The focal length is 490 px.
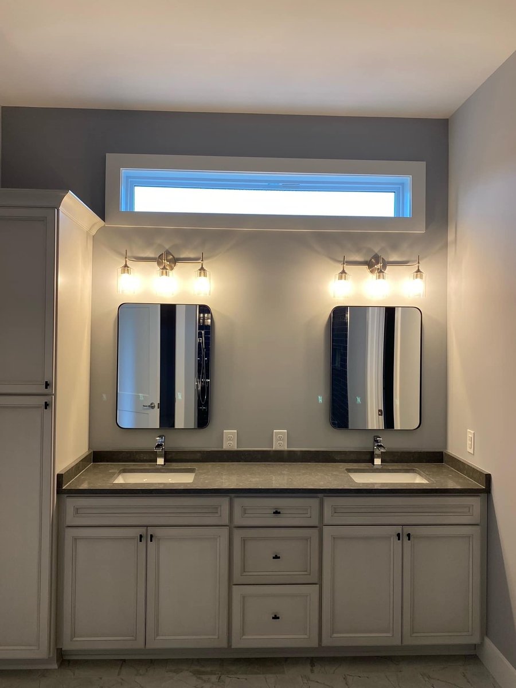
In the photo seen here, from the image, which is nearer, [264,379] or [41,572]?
[41,572]

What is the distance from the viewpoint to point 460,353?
9.02ft

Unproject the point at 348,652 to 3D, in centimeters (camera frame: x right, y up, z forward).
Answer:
(45, -153, 242)

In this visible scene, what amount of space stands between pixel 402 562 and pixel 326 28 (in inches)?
97.9

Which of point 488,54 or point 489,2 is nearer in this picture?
point 489,2

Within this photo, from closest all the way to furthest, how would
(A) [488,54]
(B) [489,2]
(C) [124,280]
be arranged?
(B) [489,2] → (A) [488,54] → (C) [124,280]

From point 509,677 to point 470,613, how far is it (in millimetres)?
285

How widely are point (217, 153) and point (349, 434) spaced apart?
1840 mm

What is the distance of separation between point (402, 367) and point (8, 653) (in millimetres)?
2498

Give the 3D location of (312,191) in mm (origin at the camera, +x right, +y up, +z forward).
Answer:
(332, 924, 2955)

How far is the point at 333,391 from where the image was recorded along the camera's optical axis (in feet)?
9.43

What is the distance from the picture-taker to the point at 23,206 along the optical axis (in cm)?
228

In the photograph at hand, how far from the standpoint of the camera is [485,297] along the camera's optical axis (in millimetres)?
2471

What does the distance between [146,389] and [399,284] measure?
1630mm

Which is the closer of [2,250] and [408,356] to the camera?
[2,250]

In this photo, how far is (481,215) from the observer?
253 centimetres

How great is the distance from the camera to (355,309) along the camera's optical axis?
2.89m

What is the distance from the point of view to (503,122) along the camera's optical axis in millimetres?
2312

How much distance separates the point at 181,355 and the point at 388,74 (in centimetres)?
185

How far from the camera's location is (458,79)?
249 cm

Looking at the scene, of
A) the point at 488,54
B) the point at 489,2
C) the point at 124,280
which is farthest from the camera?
the point at 124,280

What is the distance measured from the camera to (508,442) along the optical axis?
7.39ft

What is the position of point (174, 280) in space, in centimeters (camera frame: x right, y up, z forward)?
(-49, 37, 285)
